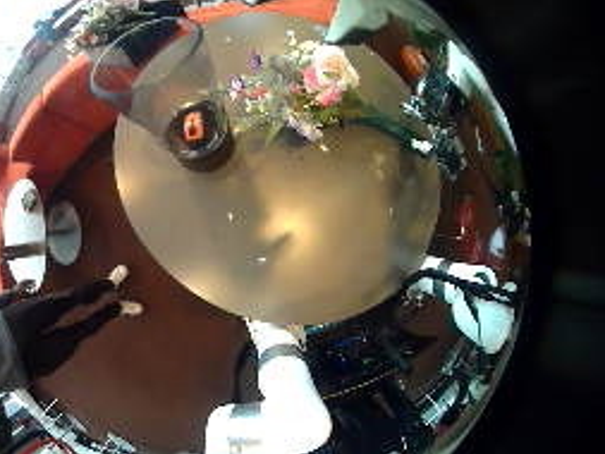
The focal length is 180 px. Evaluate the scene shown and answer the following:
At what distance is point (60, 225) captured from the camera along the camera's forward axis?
539mm

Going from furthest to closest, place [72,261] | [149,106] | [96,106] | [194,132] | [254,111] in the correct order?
[72,261]
[96,106]
[254,111]
[194,132]
[149,106]

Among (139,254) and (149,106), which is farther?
(139,254)

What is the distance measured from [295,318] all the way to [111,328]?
5.324 feet

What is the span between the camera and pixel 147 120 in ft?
0.38

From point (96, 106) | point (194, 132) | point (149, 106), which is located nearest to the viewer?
point (149, 106)

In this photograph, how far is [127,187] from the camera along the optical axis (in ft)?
0.84

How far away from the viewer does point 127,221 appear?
821 millimetres

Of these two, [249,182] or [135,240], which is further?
[135,240]

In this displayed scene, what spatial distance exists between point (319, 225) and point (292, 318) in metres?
0.20

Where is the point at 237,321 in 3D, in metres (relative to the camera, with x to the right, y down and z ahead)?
(-0.382, 0.641, 1.060)

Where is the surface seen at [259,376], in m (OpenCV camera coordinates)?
(-0.047, 0.263, 0.256)

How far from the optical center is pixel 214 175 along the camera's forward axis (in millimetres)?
319

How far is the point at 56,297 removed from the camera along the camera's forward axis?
0.25m

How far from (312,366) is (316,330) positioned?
0.421 ft

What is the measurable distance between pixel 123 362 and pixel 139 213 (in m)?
1.72

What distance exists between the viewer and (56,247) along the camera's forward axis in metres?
0.49

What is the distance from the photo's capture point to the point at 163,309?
89.3 centimetres

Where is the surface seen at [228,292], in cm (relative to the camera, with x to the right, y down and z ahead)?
(-14.0, 13.5, 32.7)

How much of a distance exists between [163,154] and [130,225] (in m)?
1.03

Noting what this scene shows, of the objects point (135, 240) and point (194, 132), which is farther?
point (135, 240)

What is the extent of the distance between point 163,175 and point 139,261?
1.04 m

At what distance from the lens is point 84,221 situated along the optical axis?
0.67m
